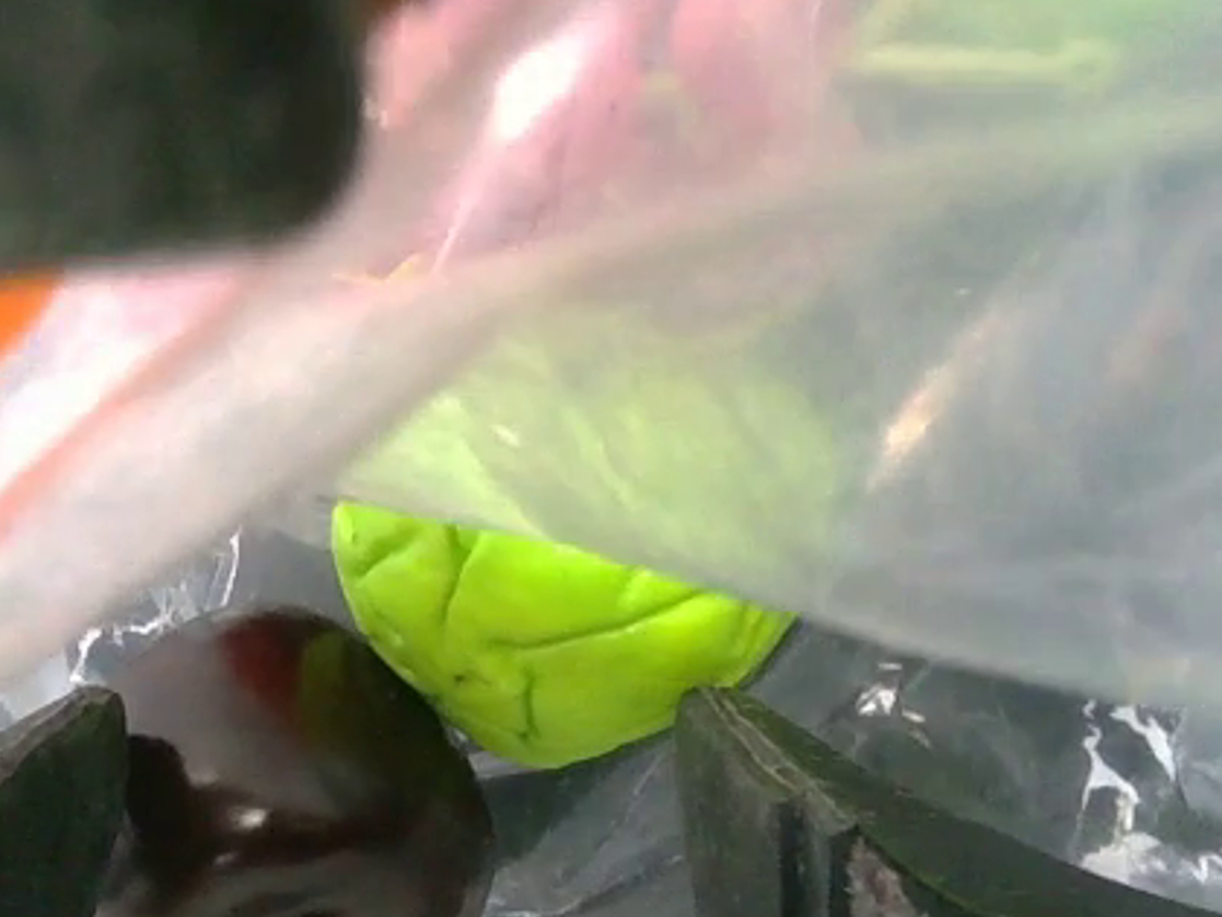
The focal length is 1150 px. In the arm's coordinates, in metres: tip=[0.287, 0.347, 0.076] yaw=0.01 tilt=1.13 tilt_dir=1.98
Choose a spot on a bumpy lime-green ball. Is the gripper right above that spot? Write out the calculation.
Bumpy lime-green ball: pixel (560, 653)
Going straight down, the gripper lands at: (465, 703)
Offset right in the image: about 0.014 m
Offset up in the image: about 0.007 m
Image right, in the arm's axes = (cos(yaw), sin(yaw)) = (cos(0.01), sin(0.01)) = (1.000, 0.010)
Image up, in the arm's axes = (-sin(yaw), cos(yaw)) = (-0.010, 1.000)
Move = offset right * image right + offset up * image up = 0.014 * (1.000, 0.010) + 0.007 * (-0.010, 1.000) = (0.014, 0.007) m
New position = tip + move = (0.287, 0.347) + (0.014, 0.007) = (0.301, 0.354) m
Distance to move = sqrt(0.014^2 + 0.007^2) = 0.016 m
Lined up (within 0.02 m)? 0.016 < 0.02, so yes
